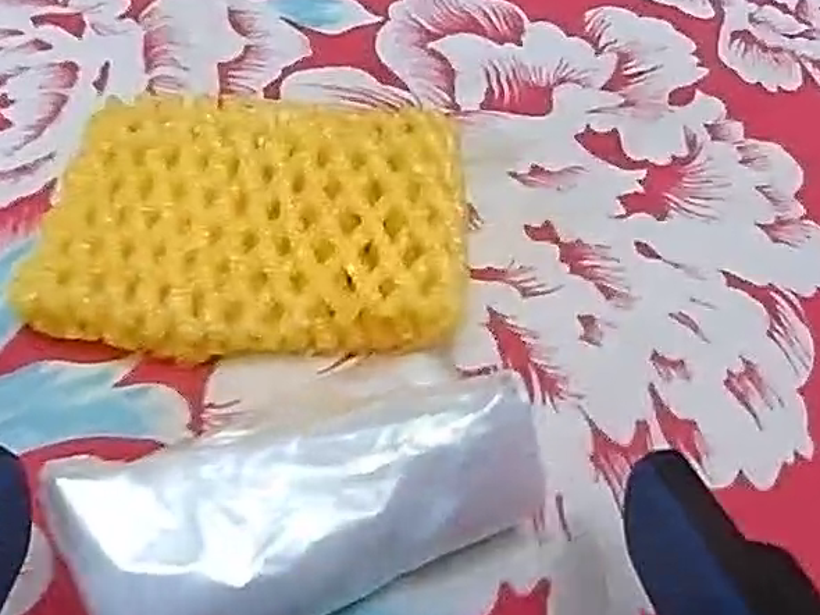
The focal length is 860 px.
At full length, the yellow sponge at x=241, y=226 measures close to 8.1 cm.
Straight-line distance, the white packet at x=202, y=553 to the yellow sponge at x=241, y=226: 6.5 cm.
